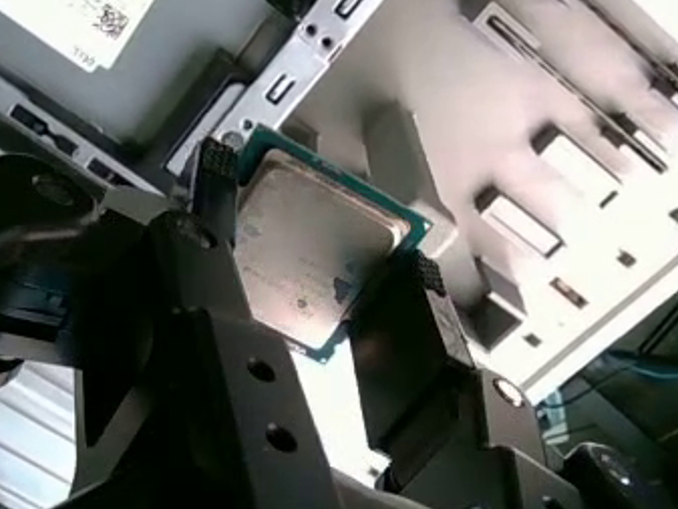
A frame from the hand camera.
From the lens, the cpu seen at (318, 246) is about 14.9 cm away.
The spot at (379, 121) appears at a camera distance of 46.7 cm.
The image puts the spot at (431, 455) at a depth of 12.1 cm.
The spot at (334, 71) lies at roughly 45.4 cm from the camera.
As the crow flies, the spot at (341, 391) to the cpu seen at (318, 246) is 43.4 cm.
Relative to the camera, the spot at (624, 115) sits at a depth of 47.3 cm.
